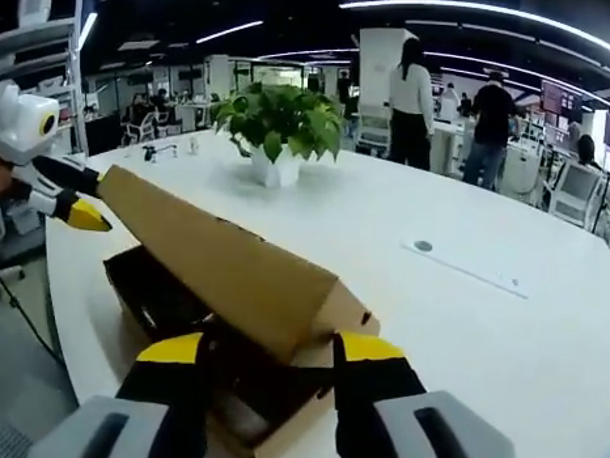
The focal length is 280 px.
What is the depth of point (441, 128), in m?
2.519
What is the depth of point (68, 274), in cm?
41.5
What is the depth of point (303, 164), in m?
1.006
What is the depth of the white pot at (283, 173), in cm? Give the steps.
Real size ≈ 13.8 cm
Opposite edges: (253, 168), (300, 164)
Size in pixels = √((300 - 253)² + (168 - 164)²) = 47 px
Depth = focal length · real size / size in pixels = 280 · 13.8 / 47 = 82.2 cm
